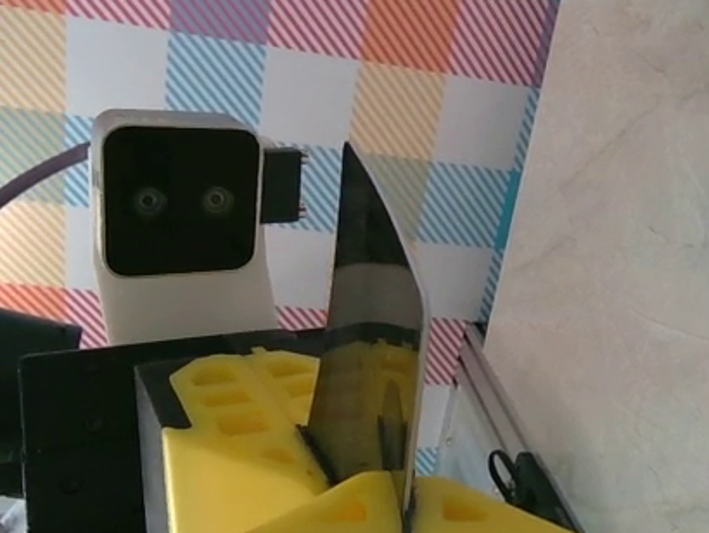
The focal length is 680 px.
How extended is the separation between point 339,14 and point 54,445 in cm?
53.0

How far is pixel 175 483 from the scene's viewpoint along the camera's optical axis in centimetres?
13.4

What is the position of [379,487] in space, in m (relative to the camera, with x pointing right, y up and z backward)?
(0.003, -0.028, -0.085)

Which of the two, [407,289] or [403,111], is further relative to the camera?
[403,111]

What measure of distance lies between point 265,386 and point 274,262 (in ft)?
1.803

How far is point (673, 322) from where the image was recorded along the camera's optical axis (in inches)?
15.18

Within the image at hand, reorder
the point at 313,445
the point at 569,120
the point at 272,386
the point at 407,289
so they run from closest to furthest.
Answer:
the point at 407,289, the point at 313,445, the point at 272,386, the point at 569,120

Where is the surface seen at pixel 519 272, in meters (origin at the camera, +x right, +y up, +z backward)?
(0.154, -0.006, -0.626)

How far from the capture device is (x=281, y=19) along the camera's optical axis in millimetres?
620

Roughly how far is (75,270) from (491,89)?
0.441 meters

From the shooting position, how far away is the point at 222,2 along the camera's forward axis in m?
0.609

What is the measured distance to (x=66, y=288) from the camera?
670 mm

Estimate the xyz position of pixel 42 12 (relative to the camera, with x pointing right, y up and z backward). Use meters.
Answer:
(-0.268, 0.219, -0.596)

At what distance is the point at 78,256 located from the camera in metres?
0.661

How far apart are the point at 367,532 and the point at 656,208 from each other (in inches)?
15.49

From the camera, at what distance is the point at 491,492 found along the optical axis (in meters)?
0.633

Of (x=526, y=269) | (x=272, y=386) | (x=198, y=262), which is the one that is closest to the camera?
(x=272, y=386)

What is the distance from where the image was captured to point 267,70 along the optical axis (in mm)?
634

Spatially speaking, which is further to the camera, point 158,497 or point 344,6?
point 344,6

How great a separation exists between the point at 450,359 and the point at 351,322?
686 millimetres

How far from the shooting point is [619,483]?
42.8 cm

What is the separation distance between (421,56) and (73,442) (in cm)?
54.5

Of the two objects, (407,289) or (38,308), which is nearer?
(407,289)
